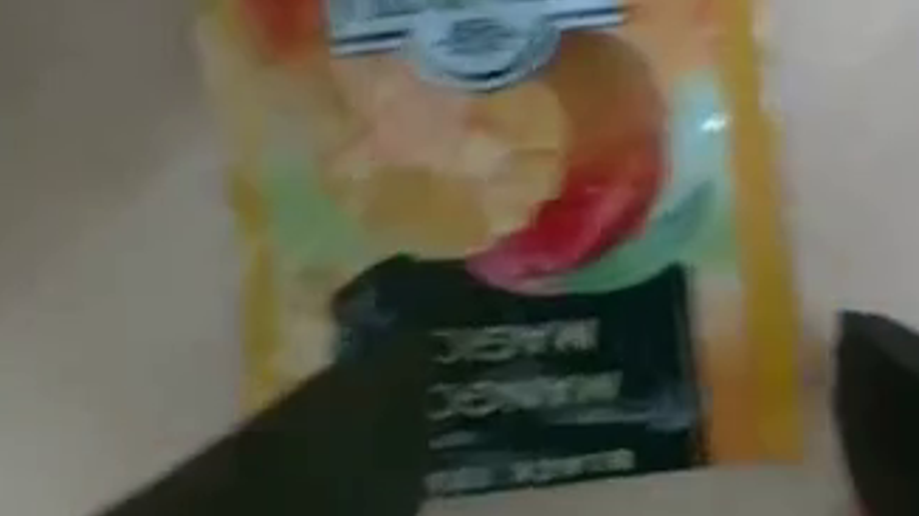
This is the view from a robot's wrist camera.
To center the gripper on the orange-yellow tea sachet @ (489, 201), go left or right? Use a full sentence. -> The orange-yellow tea sachet @ (489, 201) lies to the gripper's left.
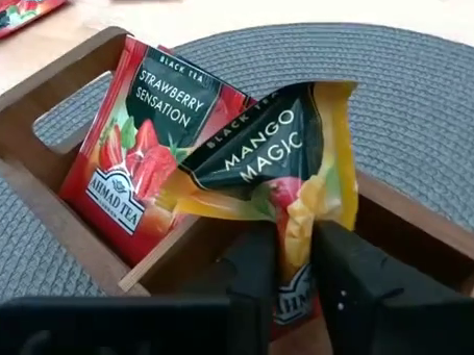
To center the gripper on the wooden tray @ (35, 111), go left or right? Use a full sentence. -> The wooden tray @ (35, 111) lies to the gripper's left.
